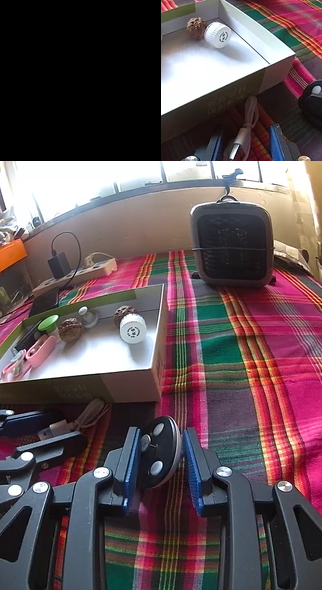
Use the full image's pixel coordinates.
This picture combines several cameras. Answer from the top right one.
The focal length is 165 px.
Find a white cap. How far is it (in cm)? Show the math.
Pixel: (218, 36)
Endpoints: (212, 45), (223, 23)
Apparent span = sqrt((223 - 212)^2 + (45 - 23)^2) = 25 px
Real span ≈ 2.7 cm
Depth = focal length * real span / apparent span = 165 * 2.7 / 25 = 17.8 cm
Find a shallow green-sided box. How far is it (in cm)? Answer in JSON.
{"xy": [274, 71], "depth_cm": 14.1}
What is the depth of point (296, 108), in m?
0.149
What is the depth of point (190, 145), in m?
0.118
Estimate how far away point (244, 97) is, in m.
0.141
